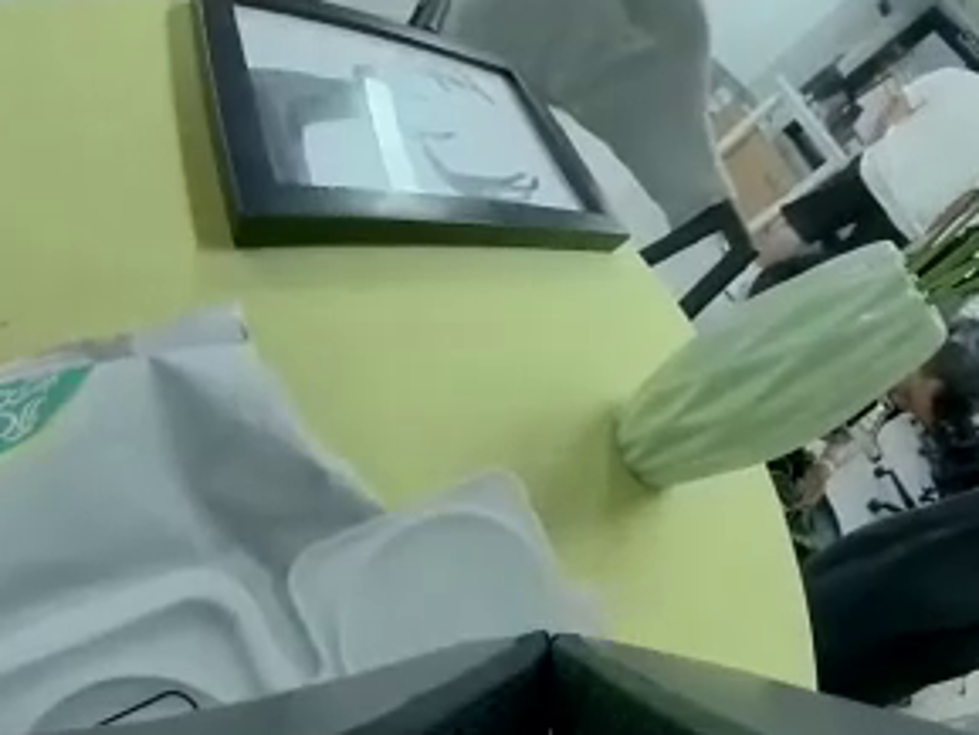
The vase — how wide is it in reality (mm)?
55

